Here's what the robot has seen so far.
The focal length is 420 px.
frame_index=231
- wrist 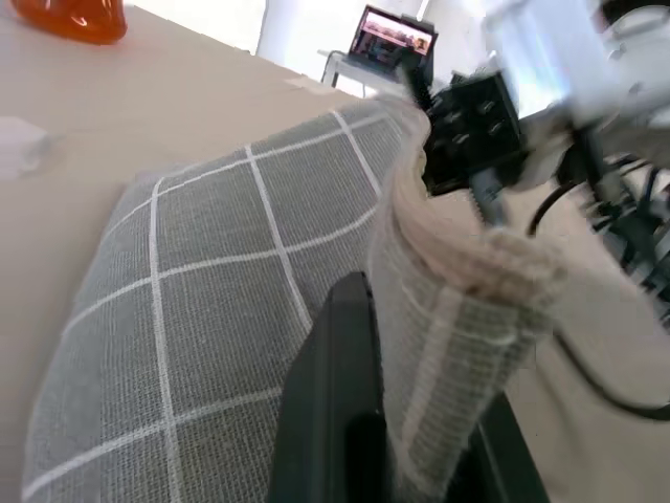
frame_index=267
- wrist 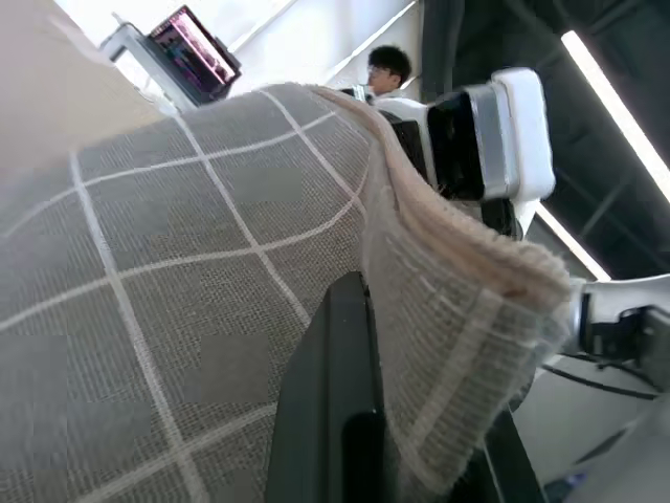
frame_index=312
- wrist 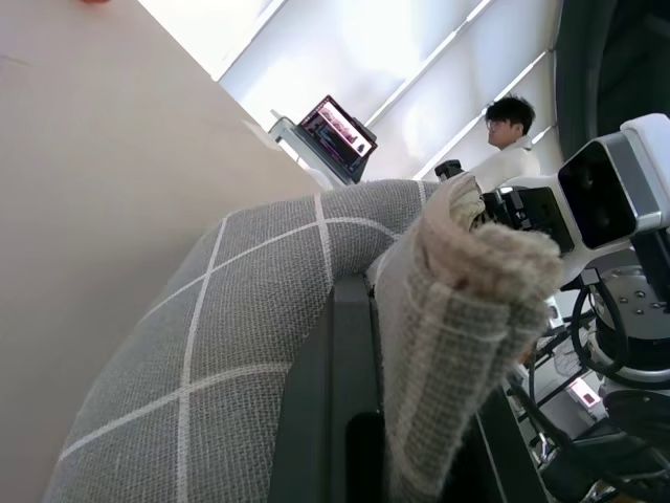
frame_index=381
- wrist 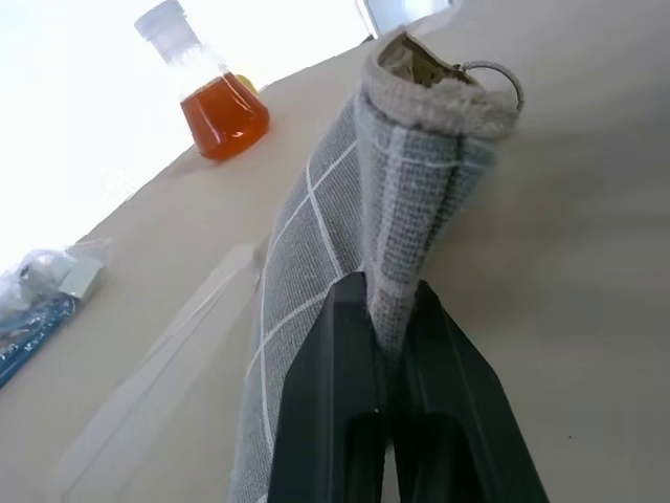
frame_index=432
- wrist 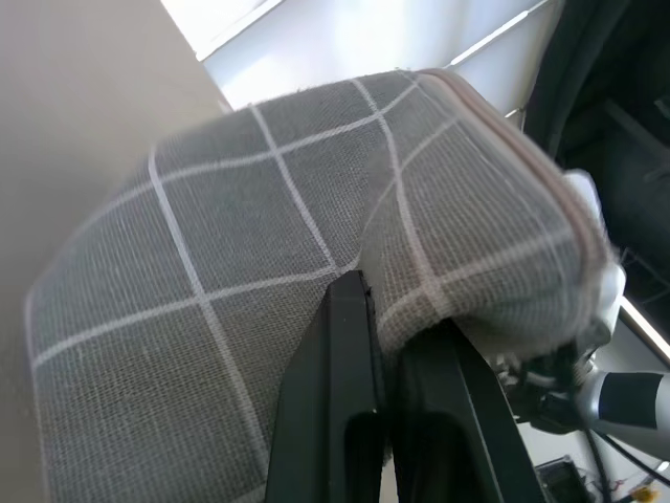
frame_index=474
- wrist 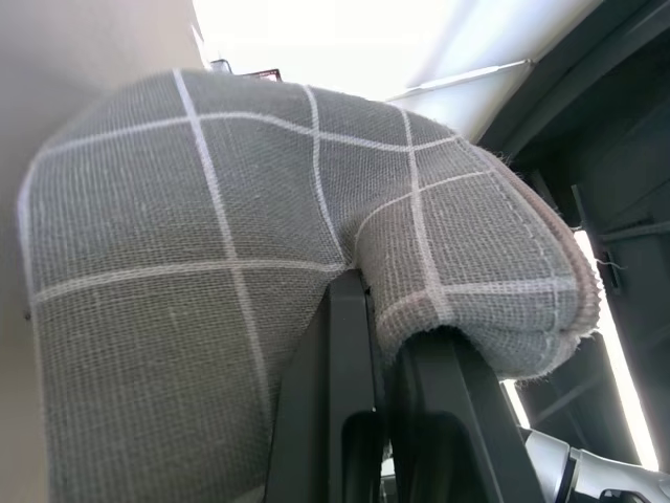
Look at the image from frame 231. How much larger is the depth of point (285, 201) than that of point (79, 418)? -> 0.037 m
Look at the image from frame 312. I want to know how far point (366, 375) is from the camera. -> 0.062 m
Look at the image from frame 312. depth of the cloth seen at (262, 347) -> 0.088 m
